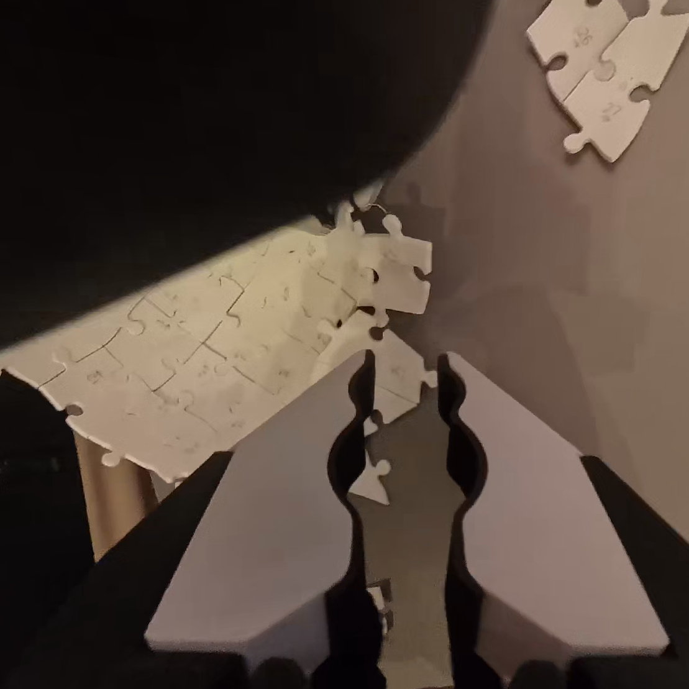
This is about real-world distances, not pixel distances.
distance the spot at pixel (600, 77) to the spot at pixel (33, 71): 0.161 metres.
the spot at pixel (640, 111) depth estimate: 0.144 metres.
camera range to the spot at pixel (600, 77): 0.152 metres.
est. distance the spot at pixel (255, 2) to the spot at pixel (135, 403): 0.172 metres.
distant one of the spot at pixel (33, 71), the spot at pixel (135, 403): The spot at pixel (135, 403).
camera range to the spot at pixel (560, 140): 0.159 metres.
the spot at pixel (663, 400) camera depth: 0.130 metres.
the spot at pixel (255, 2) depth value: 0.039 metres.
